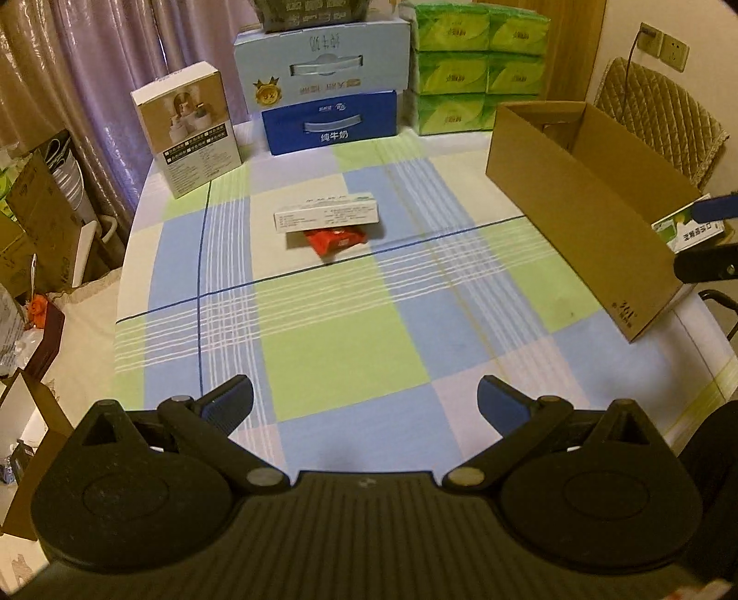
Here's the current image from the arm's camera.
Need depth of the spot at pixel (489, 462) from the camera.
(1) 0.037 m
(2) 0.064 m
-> (2)
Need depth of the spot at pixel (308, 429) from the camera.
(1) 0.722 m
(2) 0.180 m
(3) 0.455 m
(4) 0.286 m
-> (4)
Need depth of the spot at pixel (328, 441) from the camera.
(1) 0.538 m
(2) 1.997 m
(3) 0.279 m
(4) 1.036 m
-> (3)
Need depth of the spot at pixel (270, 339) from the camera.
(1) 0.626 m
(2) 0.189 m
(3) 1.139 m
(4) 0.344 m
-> (4)
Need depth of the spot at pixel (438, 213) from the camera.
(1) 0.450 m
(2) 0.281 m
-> (1)
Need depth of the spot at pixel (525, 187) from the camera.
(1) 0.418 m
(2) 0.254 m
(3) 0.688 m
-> (1)
